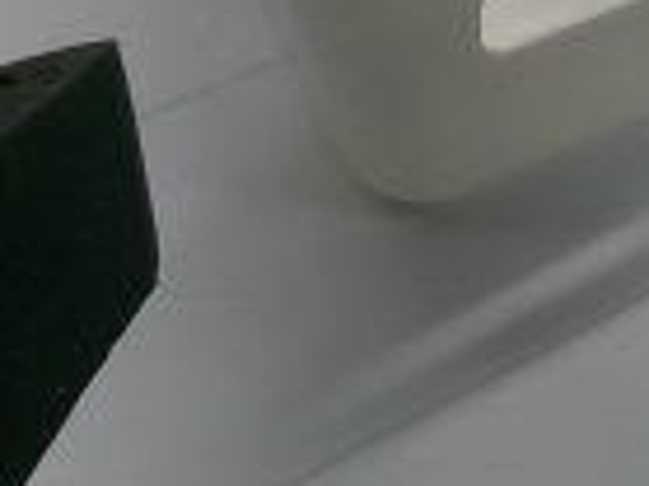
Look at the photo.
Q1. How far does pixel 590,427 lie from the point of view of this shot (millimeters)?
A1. 193 millimeters

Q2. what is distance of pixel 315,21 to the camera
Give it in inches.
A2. 6.5 inches

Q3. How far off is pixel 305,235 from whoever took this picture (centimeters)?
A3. 22.4 centimeters

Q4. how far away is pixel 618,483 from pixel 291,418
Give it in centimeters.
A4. 6.4 centimeters

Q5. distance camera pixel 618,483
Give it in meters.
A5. 0.187 meters

